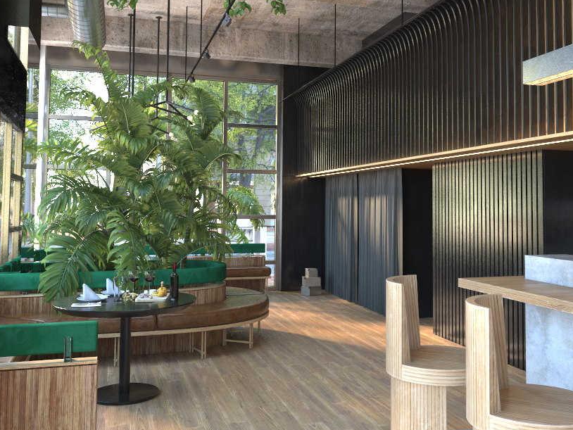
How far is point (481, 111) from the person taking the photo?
5.46 m

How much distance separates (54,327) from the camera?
3610mm

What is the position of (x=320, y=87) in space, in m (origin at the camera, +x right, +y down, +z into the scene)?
(0.54, -2.03, 9.81)

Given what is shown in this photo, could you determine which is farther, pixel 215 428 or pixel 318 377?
pixel 318 377

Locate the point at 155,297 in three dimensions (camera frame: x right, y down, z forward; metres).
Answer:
(-1.04, 0.65, 5.14)

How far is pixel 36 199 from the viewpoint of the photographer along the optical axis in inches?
397

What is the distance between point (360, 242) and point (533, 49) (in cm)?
511

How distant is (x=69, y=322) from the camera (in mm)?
3654

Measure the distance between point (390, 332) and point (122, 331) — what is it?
8.61 ft

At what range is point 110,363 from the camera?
6175 mm

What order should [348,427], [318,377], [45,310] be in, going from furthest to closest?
[45,310]
[318,377]
[348,427]

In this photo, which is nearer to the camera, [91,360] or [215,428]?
[91,360]

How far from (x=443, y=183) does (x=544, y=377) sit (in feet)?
11.9

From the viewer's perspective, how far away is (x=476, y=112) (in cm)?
556

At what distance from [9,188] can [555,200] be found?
5.18 meters

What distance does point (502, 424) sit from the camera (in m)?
2.37

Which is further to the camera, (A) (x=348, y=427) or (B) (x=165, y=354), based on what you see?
(B) (x=165, y=354)

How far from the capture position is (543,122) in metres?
4.69

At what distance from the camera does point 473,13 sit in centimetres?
554

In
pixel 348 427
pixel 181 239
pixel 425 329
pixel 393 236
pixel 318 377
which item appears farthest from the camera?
pixel 181 239

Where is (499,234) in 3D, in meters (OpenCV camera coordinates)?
(2.11, 0.20, 6.09)

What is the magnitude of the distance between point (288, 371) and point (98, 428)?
192cm

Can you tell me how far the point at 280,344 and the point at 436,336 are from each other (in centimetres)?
185
